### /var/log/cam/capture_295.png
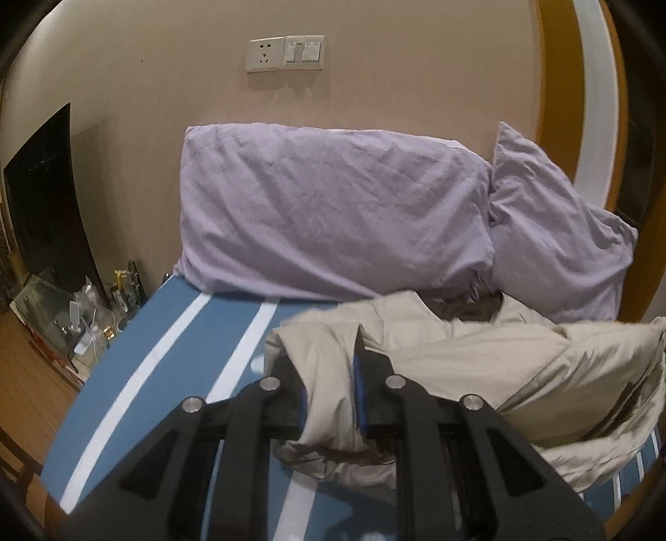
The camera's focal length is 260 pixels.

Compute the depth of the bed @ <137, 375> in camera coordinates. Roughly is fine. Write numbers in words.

twenty-seven centimetres

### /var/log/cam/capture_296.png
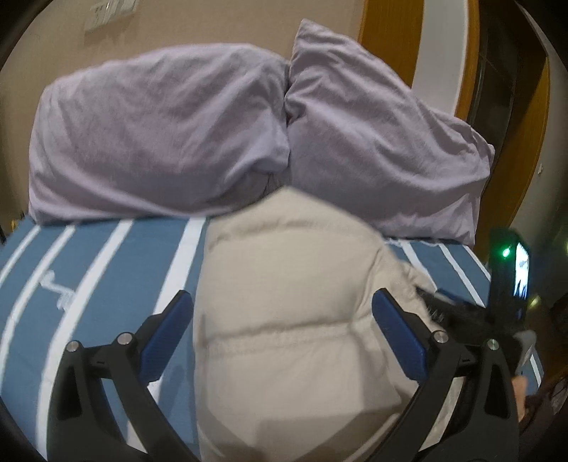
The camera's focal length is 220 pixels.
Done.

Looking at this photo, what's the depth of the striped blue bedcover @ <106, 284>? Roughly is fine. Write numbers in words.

twenty-one centimetres

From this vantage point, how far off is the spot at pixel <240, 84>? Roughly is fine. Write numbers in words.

twenty-eight centimetres

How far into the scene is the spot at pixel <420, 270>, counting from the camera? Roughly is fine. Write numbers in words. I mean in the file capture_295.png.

forty-three centimetres

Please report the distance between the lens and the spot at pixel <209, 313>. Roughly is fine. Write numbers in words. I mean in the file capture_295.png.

forty centimetres

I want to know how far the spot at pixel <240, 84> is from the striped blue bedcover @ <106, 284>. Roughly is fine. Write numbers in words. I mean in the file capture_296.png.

thirty-five centimetres

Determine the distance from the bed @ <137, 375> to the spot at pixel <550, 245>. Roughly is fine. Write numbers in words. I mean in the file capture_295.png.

seventy-five centimetres

